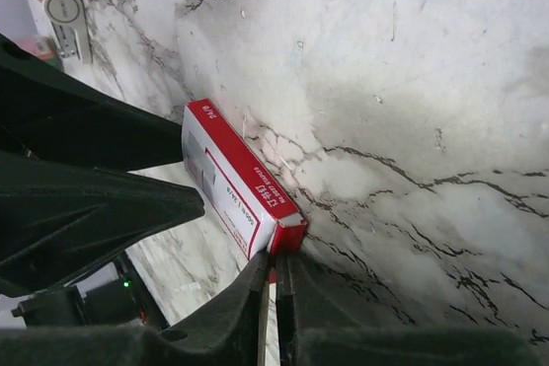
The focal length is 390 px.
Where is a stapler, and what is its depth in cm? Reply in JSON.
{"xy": [63, 5], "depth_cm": 27.2}
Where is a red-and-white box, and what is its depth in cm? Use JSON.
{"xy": [258, 212], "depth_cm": 13.7}
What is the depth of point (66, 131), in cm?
16.4
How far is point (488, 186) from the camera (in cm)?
7.6
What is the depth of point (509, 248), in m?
0.08
